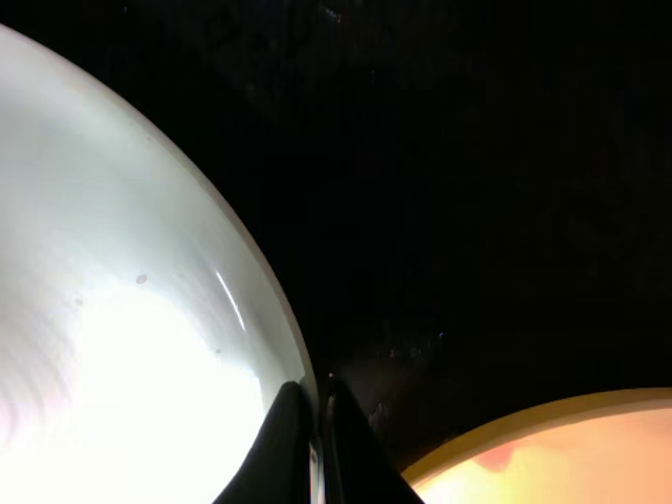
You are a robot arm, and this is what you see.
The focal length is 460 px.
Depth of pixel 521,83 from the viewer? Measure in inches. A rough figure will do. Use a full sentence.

The picture puts pixel 521,83 at a depth of 4 inches.

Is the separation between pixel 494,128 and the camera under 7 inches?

yes

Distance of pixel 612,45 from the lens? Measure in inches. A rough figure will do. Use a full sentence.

Looking through the camera, pixel 612,45 is about 4 inches away.

